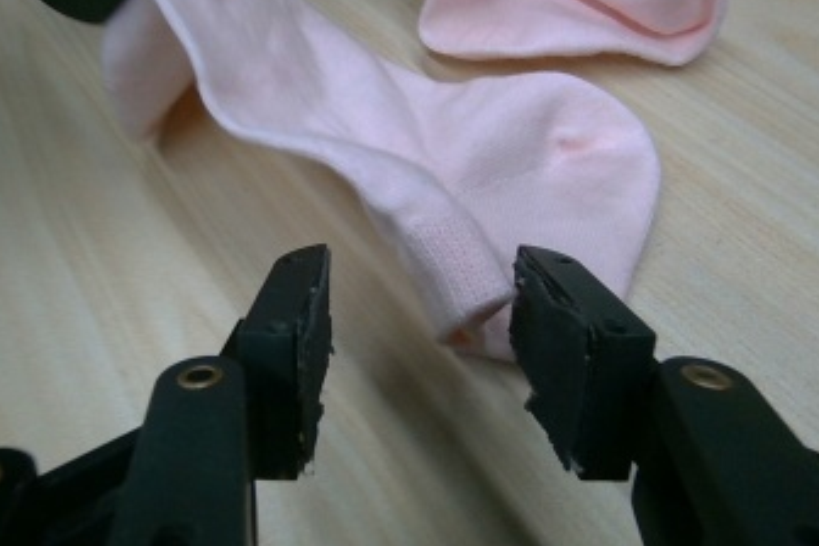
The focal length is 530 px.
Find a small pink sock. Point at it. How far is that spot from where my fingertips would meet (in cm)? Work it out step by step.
Where the fingertips would meet: pixel (418, 286), depth: about 11.2 cm
Small pink sock: pixel (505, 8), depth: about 16.5 cm
Forward = object depth - fingertip depth = 16.5 - 11.2 = 5.3 cm
Right of the fingertips: about 3.1 cm
Down from the fingertips: about -8.4 cm
Total distance = sqrt(forward^2 + right^2 + down^2) = sqrt(5.3^2 + 3.1^2 + (-8.4)^2) = 10.4 cm
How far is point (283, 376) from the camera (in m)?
0.069
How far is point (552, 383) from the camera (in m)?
0.075
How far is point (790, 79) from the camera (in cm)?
14.4
